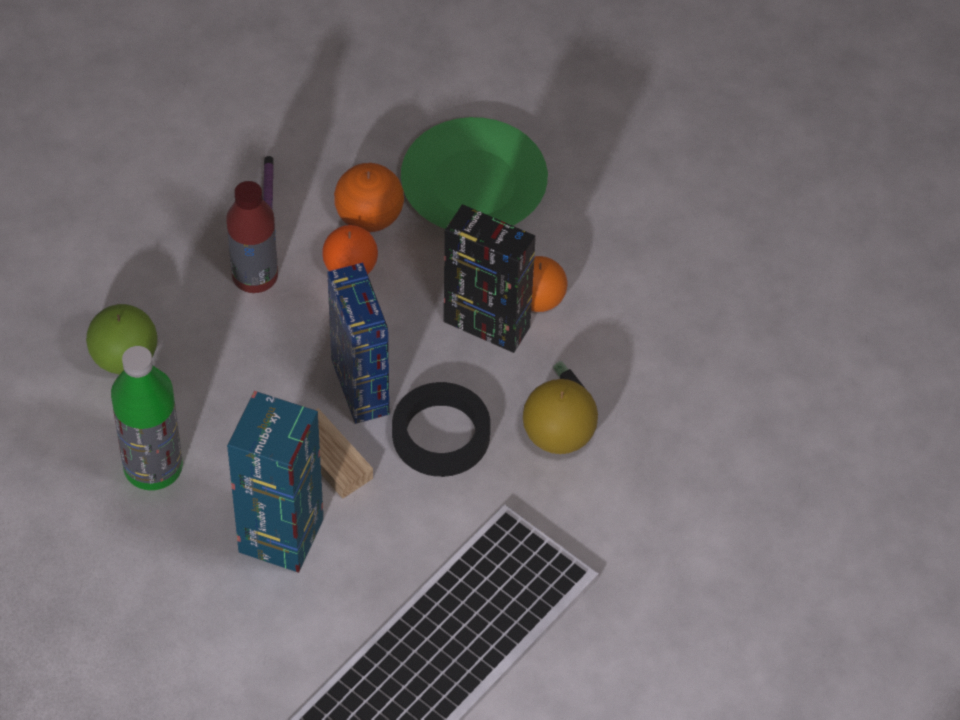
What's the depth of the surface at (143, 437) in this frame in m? 2.91
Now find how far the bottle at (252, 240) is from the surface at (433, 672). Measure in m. 0.53
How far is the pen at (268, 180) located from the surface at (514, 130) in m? 0.29
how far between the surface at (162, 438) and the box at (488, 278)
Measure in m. 0.39
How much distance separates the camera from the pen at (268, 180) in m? 3.22
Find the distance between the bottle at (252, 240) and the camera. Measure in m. 3.06
